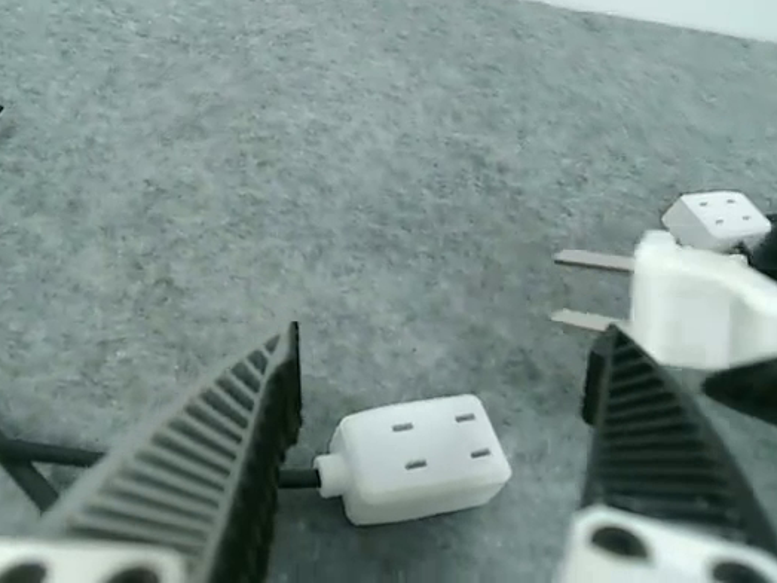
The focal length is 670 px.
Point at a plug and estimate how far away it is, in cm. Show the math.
Pixel: (410, 460)
Opposite edges: (320, 477), (500, 444)
Size in pixels = √((500 − 320)² + (477 − 444)²) = 183 px
Physical size ≈ 5.5 cm
Distance = focal length × physical size / size in pixels = 670 × 5.5 / 183 = 20.1 cm
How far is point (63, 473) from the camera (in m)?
0.18
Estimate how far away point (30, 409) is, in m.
0.19
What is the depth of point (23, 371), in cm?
19.9
